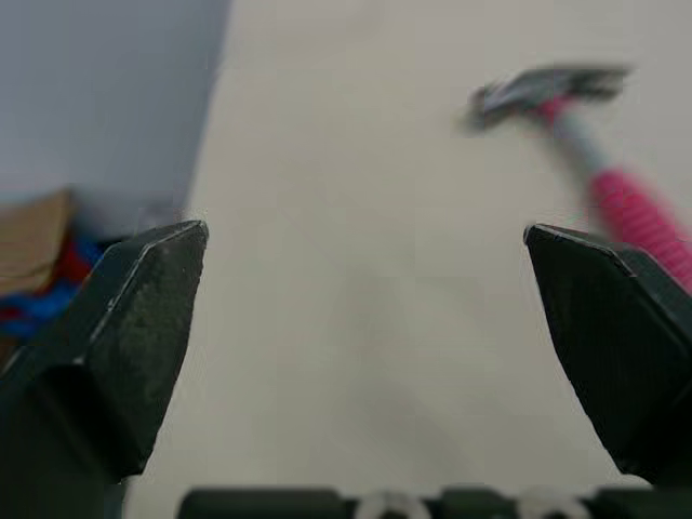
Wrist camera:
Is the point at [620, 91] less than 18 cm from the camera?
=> No.
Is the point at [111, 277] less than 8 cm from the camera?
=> Yes.
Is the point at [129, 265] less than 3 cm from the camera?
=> No.
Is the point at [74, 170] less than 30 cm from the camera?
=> No.
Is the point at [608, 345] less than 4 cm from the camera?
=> No.
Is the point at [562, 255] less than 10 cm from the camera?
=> Yes.
